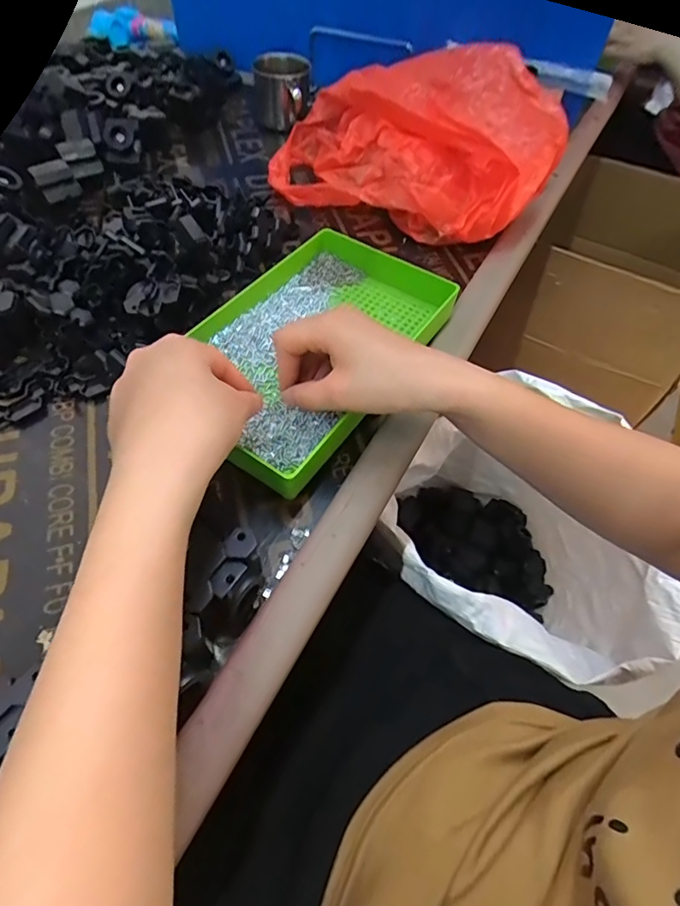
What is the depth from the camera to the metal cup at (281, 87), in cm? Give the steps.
Edge pixels: (281, 51), (281, 133)
Physical size parallel to the image plane ≈ 10.4 cm
Size in the image = 133 − 51 = 82 px
Focal length ≈ 500 px
Distance from the camera = focal length × physical size / size in the image = 500 × 10.4 / 82 = 63.4 cm
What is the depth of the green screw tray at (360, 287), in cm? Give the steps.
Edge pixels: (403, 260), (229, 461)
Physical size parallel to the image plane ≈ 21.9 cm
Size in the image = √((403 − 229)² + (461 − 260)²) = 266 px
Distance from the camera = focal length × physical size / size in the image = 500 × 21.9 / 266 = 41.2 cm
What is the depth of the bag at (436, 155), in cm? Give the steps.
Edge pixels: (274, 155), (563, 155)
Physical size parallel to the image plane ≈ 30.0 cm
Size in the image = 563 − 274 = 289 px
Distance from the camera = focal length × physical size / size in the image = 500 × 30.0 / 289 = 51.9 cm
